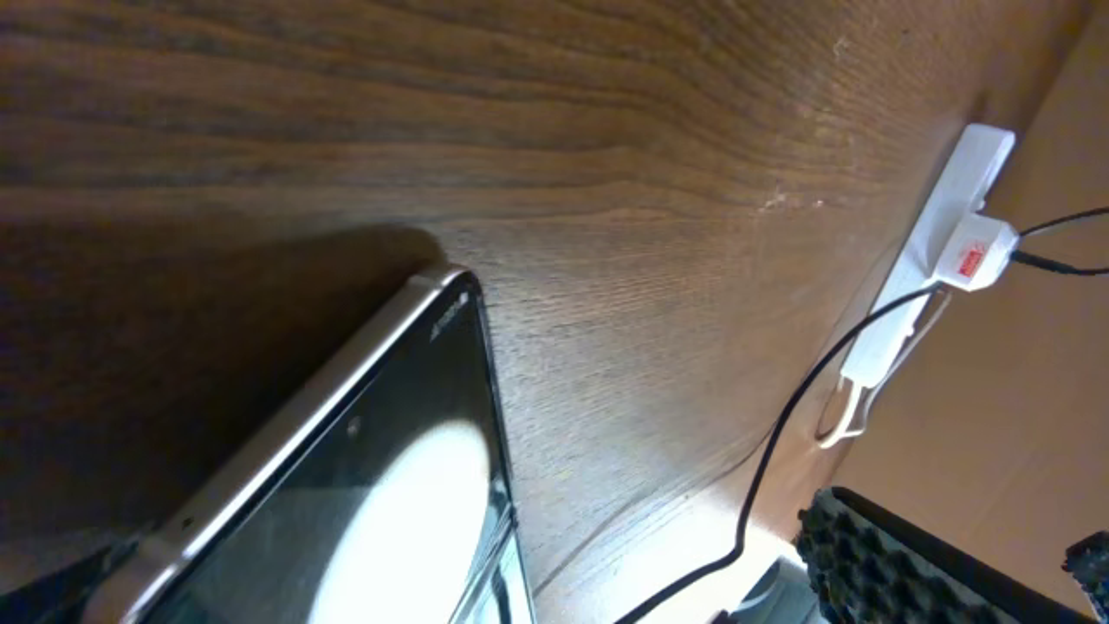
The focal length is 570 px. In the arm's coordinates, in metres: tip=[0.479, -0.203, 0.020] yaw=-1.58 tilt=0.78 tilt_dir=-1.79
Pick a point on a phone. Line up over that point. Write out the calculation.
Phone: at (349, 526)
Where the gripper would land: (458, 429)
Error right in the picture ≈ -0.026 m
Error up in the picture ≈ -0.002 m
Picture right, in the arm's axes = (cos(yaw), sin(yaw)) = (cos(-1.58), sin(-1.58)) = (-0.009, -1.000)
Picture up, in the arm's axes = (-sin(yaw), cos(yaw)) = (1.000, -0.009)
Move = error right × picture right + error up × picture up = -0.026 × (-0.009, -1.000) + (-0.002) × (1.000, -0.009) = (-0.002, 0.026) m
Goal = tip + move = (0.479, -0.203) + (-0.002, 0.026) = (0.477, -0.177) m
Length of the move = √((-0.002)² + 0.026²) = 0.026 m
Lined up before moving (within 0.02 m)? 0.026 ≥ 0.02, so no
